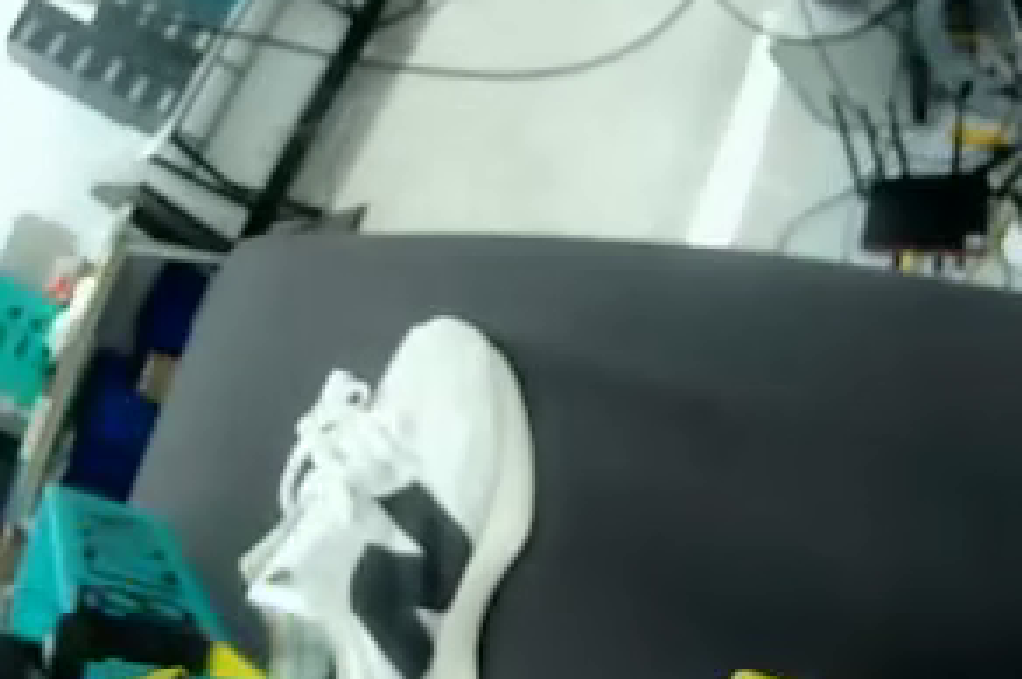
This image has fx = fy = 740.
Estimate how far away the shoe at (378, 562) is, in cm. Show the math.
Actual size ≈ 12.1 cm
Edges: (271, 535), (495, 593)
Size in pixels = √((495 - 271)² + (593 - 535)²) = 231 px
Distance from the camera = focal length · actual size / size in pixels = 740 · 12.1 / 231 = 38.8 cm
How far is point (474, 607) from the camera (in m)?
0.382
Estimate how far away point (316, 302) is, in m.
0.719
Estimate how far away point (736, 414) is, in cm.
32.4
